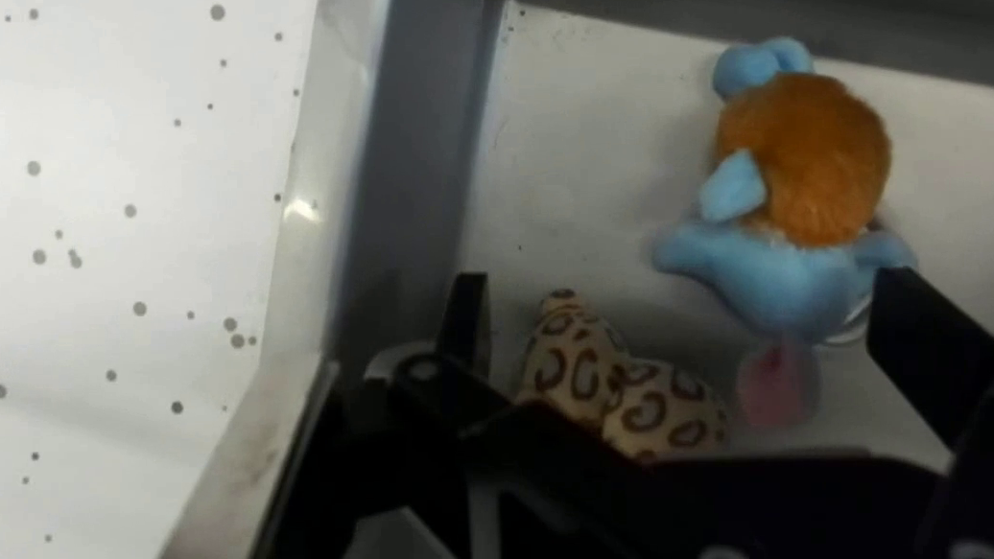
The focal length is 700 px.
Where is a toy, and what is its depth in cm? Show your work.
Pixel: (630, 397)
Endpoints: (530, 339), (727, 435)
Span in the image = √((727 − 530)² + (435 − 339)²) = 219 px
Real span ≈ 5.7 cm
Depth = focal length × real span / span in the image = 700 × 5.7 / 219 = 18.2 cm
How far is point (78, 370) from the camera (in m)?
0.158
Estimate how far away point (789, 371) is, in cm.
17.4
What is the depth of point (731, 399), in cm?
20.9
